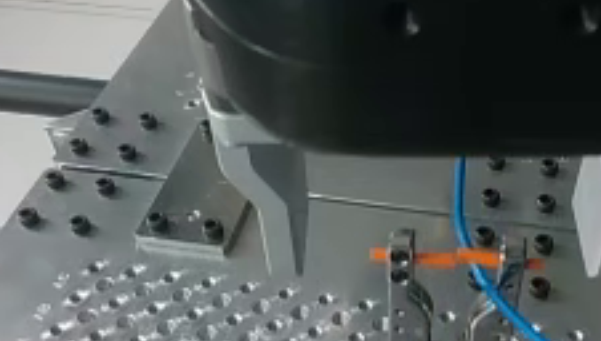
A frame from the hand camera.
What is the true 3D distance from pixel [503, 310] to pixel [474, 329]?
1.2 centimeters

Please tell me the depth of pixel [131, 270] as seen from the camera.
42.1 centimeters

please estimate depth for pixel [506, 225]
41.8 centimeters

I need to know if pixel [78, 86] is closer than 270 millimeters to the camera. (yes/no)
no

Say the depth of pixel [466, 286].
38.9 centimeters

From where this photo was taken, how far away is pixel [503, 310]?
19.4 centimeters

